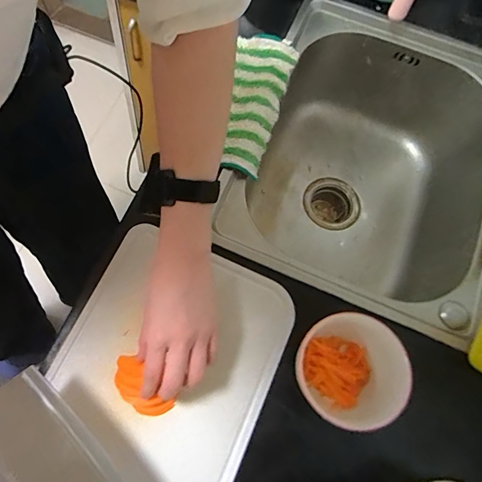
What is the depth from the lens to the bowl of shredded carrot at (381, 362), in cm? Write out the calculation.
Edge pixels: (353, 311), (353, 431)
Physical size across the view ≈ 13.3 cm
Size in pixels = 431 - 311 = 120 px
Focal length ≈ 380 px
Distance = focal length × physical size / size in pixels = 380 × 13.3 / 120 = 42.1 cm
